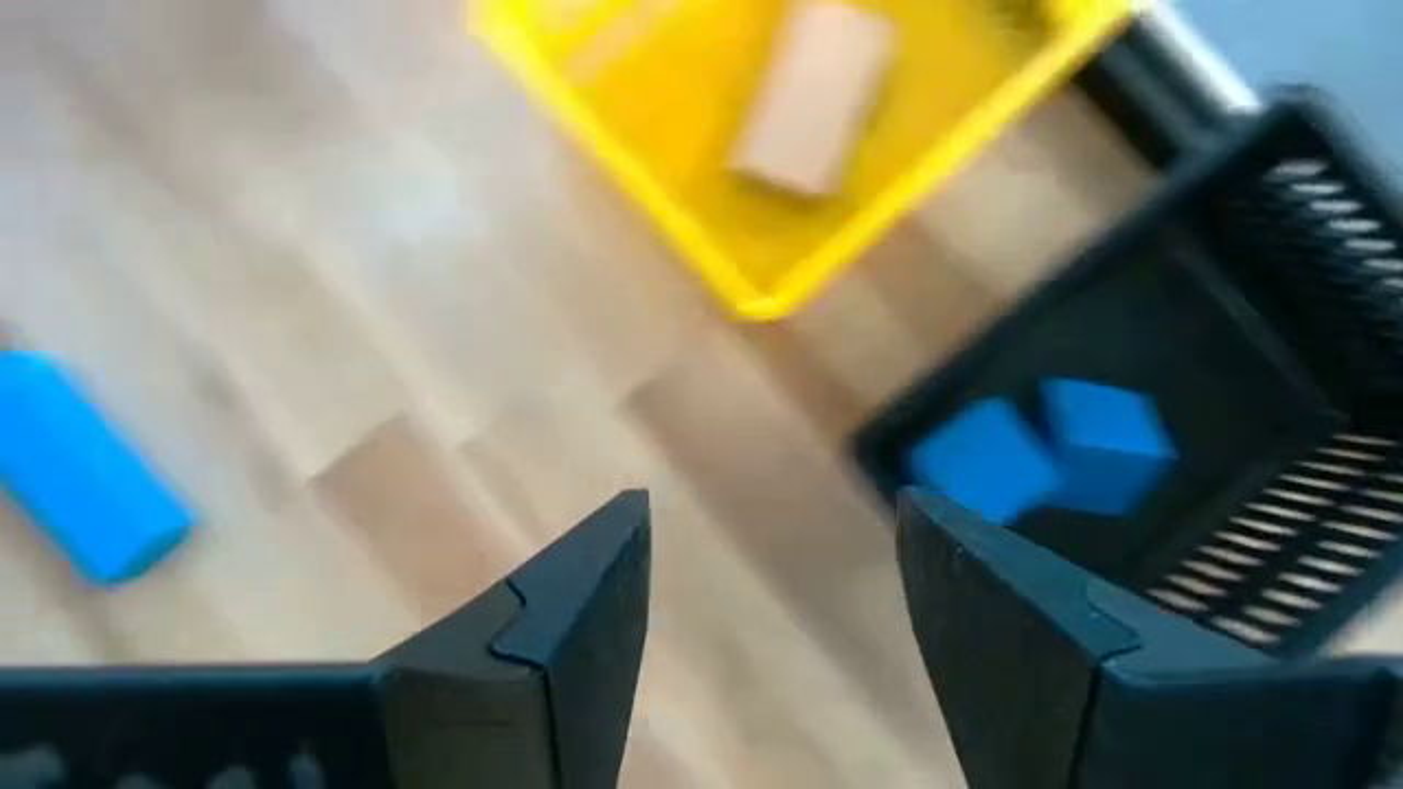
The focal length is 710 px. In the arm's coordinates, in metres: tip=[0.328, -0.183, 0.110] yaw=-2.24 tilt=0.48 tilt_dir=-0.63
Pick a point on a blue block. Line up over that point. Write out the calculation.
Blue block: pixel (981, 461)
Going straight down, the gripper lands at: (751, 499)
Offset right in the picture ≈ 0.061 m
Offset up in the picture ≈ 0.011 m
Picture right, in the arm's axes = (cos(yaw), sin(yaw)) = (cos(-2.24), sin(-2.24)) = (-0.620, -0.784)
Picture up, in the arm's axes = (-sin(yaw), cos(yaw)) = (0.784, -0.620)
Move = offset right × picture right + offset up × picture up = 0.061 × (-0.620, -0.784) + 0.011 × (0.784, -0.620) = (-0.029, -0.055) m
Target = tip + move = (0.328, -0.183) + (-0.029, -0.055) = (0.299, -0.238) m
Length of the move = √((-0.029)² + (-0.055)²) = 0.062 m
Lined up before the move (within 0.02 m)? 0.062 ≥ 0.02, so no
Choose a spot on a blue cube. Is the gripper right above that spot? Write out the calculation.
Blue cube: pixel (1112, 446)
Going straight down, the gripper lands at: (751, 499)
Offset right in the picture ≈ 0.103 m
Offset up in the picture ≈ 0.016 m
Picture right, in the arm's axes = (cos(yaw), sin(yaw)) = (cos(-2.24), sin(-2.24)) = (-0.620, -0.784)
Picture up, in the arm's axes = (-sin(yaw), cos(yaw)) = (0.784, -0.620)
Move = offset right × picture right + offset up × picture up = 0.103 × (-0.620, -0.784) + 0.016 × (0.784, -0.620) = (-0.051, -0.091) m
Target = tip + move = (0.328, -0.183) + (-0.051, -0.091) = (0.277, -0.274) m
Length of the move = √((-0.051)² + (-0.091)²) = 0.104 m
Lined up (within 0.02 m)? 0.104 ≥ 0.02, so no
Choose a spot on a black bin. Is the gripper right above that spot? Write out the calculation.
Black bin: pixel (1224, 310)
Going straight down, the gripper lands at: (751, 499)
Offset right in the picture ≈ 0.154 m
Offset up in the picture ≈ 0.062 m
Picture right, in the arm's axes = (cos(yaw), sin(yaw)) = (cos(-2.24), sin(-2.24)) = (-0.620, -0.784)
Picture up, in the arm's axes = (-sin(yaw), cos(yaw)) = (0.784, -0.620)
Move = offset right × picture right + offset up × picture up = 0.154 × (-0.620, -0.784) + 0.062 × (0.784, -0.620) = (-0.047, -0.159) m
Target = tip + move = (0.328, -0.183) + (-0.047, -0.159) = (0.281, -0.342) m
Length of the move = √((-0.047)² + (-0.159)²) = 0.166 m
Lined up (within 0.02 m)? 0.166 ≥ 0.02, so no
